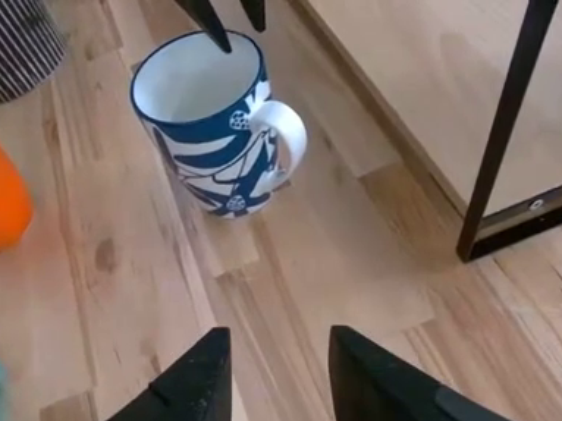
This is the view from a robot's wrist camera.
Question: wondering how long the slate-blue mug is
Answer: 122 mm

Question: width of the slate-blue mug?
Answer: 75 mm

